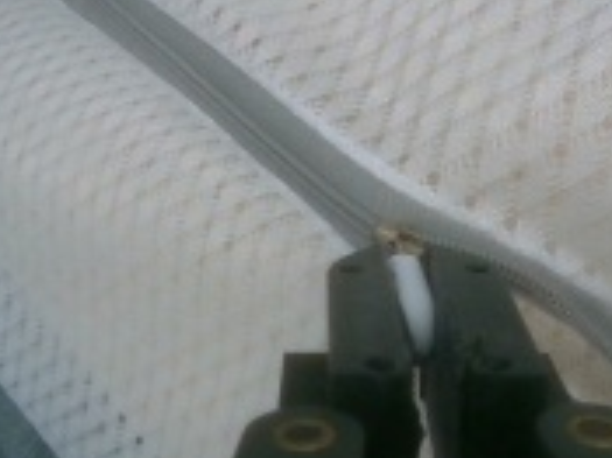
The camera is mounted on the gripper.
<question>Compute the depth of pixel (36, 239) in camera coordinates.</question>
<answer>Approximately 19.0 centimetres.</answer>
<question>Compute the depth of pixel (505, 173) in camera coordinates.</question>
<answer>Approximately 15.0 centimetres.</answer>
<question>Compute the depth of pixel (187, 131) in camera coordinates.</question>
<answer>Approximately 18.4 centimetres.</answer>
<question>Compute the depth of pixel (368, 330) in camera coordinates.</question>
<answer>Approximately 8.4 centimetres.</answer>
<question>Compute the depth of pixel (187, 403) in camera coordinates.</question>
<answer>Approximately 16.7 centimetres.</answer>
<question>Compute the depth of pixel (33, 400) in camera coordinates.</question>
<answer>Approximately 18.2 centimetres.</answer>
